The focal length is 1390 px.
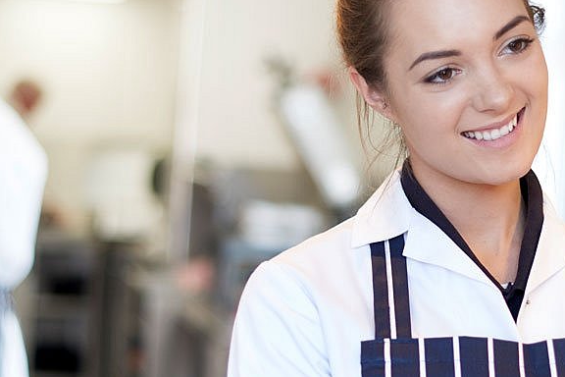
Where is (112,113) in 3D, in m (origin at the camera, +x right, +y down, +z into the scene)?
(-0.68, -0.30, 5.72)

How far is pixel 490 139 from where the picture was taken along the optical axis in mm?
1241

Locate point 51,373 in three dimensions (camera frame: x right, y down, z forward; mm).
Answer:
(-969, 779, 5930)

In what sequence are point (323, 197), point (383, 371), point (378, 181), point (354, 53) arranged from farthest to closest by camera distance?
1. point (323, 197)
2. point (378, 181)
3. point (354, 53)
4. point (383, 371)

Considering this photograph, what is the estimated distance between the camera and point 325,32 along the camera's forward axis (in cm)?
532

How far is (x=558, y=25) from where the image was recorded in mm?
3849

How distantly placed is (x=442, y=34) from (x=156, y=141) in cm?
443

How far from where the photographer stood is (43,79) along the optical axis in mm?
5718

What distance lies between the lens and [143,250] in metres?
5.71

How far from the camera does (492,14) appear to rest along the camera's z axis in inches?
49.3

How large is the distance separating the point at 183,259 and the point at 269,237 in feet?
2.45

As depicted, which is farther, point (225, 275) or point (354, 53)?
point (225, 275)

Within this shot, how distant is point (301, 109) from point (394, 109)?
12.5ft

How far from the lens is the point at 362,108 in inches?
60.0

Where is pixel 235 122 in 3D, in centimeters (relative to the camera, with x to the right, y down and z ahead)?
(-18, -25, 541)

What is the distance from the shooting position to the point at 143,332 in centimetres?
540

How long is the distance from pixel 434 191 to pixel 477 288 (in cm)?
11

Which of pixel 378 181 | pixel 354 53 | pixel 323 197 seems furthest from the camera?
pixel 323 197

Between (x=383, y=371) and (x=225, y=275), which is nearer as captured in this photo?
(x=383, y=371)

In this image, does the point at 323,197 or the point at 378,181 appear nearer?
the point at 378,181

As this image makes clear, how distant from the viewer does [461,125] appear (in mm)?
1243

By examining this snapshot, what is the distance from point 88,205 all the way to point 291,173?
2.85 feet

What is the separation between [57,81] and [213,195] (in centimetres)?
102
